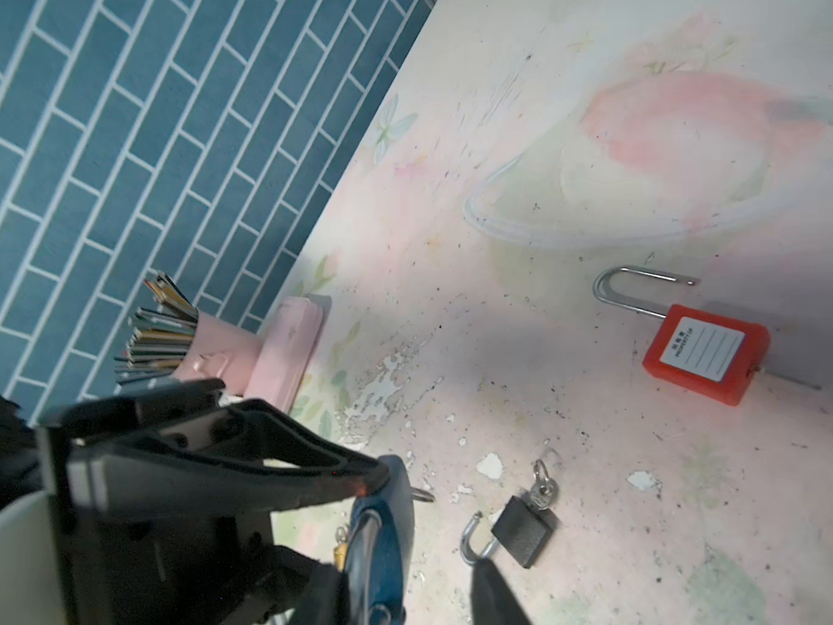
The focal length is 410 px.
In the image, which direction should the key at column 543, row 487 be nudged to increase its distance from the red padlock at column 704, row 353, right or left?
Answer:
Left.
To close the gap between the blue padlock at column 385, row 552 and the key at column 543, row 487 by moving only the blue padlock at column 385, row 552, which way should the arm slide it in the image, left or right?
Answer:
Right.
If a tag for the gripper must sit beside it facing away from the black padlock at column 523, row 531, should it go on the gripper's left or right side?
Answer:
Left.
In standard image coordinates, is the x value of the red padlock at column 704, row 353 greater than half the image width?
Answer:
Yes.
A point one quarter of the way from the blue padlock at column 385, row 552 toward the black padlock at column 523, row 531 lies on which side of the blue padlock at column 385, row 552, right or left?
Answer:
Right.
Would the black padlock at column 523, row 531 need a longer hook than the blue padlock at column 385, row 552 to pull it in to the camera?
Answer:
Yes.
